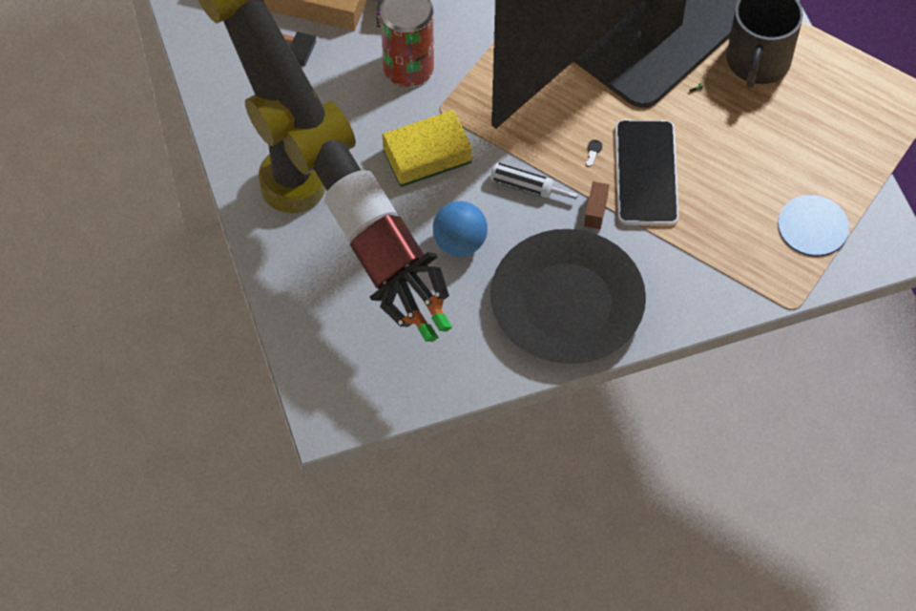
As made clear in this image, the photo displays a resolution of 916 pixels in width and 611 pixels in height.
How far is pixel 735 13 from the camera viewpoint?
7.878 feet

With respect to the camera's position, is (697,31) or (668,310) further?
(697,31)

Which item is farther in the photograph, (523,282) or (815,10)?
(815,10)

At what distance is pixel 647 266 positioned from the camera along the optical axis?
2326 millimetres

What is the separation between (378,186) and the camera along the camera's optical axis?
2215mm

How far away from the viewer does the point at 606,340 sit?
7.421ft

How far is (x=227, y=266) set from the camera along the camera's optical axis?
10.636 feet

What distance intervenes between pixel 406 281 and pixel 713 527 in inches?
40.00

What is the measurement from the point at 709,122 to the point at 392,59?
1.338ft

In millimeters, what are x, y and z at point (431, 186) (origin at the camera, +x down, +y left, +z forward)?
(-147, 33, 2383)

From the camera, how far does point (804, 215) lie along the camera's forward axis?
235.6 cm

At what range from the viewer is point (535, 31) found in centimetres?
222.4

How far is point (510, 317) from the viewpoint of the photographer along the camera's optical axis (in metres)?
2.28

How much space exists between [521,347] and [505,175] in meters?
0.24

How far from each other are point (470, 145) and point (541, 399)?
1.109 feet

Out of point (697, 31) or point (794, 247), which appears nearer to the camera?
point (794, 247)

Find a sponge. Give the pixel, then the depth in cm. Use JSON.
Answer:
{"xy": [426, 148], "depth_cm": 236.8}

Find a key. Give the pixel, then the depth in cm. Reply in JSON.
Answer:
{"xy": [593, 150], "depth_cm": 240.4}

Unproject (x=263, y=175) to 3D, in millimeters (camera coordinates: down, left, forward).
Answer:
(-159, 238, 2349)
